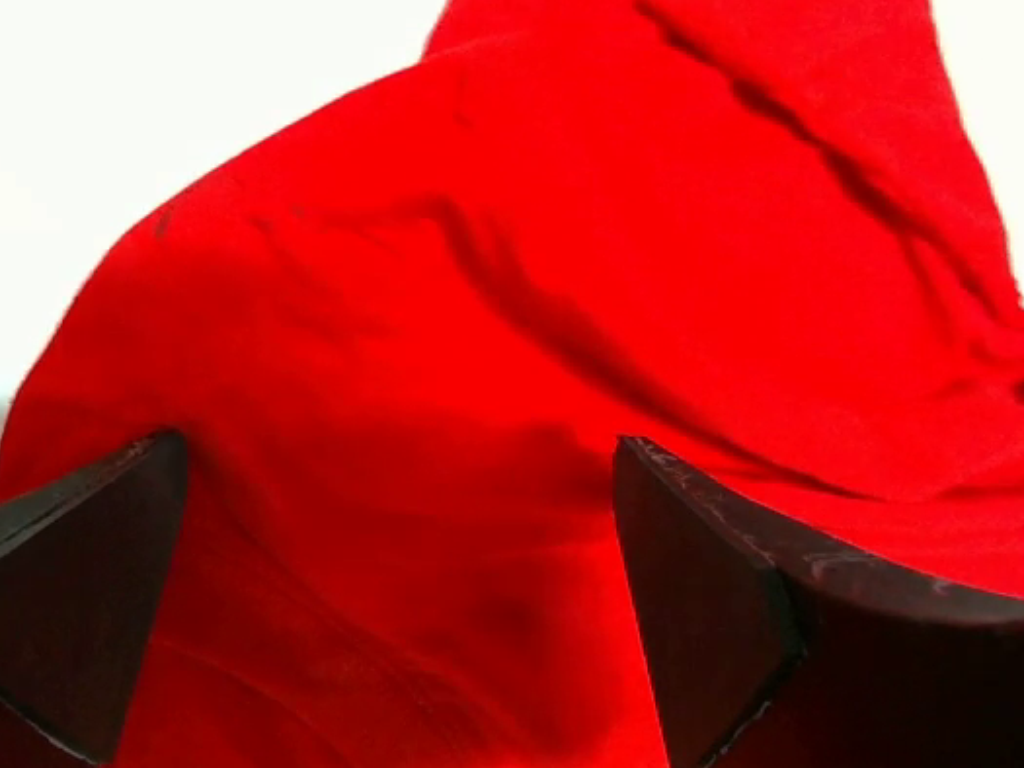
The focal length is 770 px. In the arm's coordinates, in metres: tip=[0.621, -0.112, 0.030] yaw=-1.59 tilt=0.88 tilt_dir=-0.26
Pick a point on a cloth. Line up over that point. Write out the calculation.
Cloth: at (457, 379)
Going straight down, the gripper lands at: (386, 447)
Offset right in the picture ~ 0.015 m
Offset up in the picture ~ 0.013 m
Picture right, in the arm's axes = (cos(yaw), sin(yaw)) = (cos(-1.59), sin(-1.59)) = (-0.019, -1.000)
Picture up, in the arm's axes = (-sin(yaw), cos(yaw)) = (1.000, -0.019)
Move = offset right * picture right + offset up * picture up = 0.015 * (-0.019, -1.000) + 0.013 * (1.000, -0.019) = (0.013, -0.015) m
New position = tip + move = (0.621, -0.112) + (0.013, -0.015) = (0.634, -0.127) m
Length of the move = sqrt(0.013**2 + (-0.015)**2) = 0.01985 m
Lined up to begin with (within 0.02 m)? 0.01985 < 0.02, so yes
